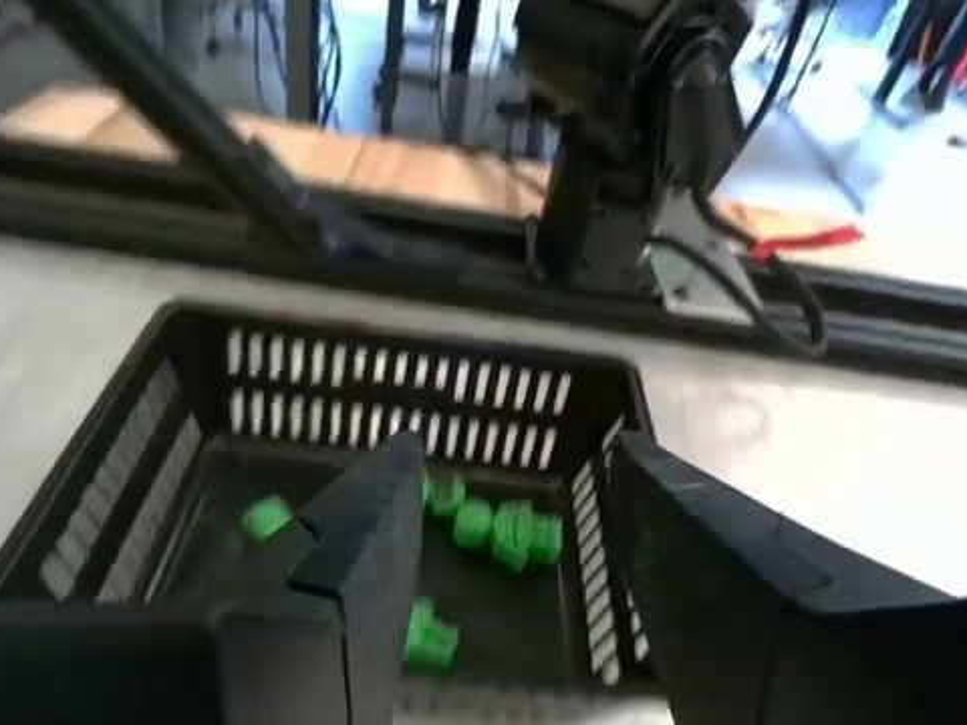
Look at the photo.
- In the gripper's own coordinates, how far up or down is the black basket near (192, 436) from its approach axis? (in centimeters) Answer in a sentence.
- In the gripper frame, the vertical correction needed to align with the black basket near (192, 436) is 4.4 cm down.
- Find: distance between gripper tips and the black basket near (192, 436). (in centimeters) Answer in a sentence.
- From the end effector fingertips to the black basket near (192, 436) it is 14.8 cm.
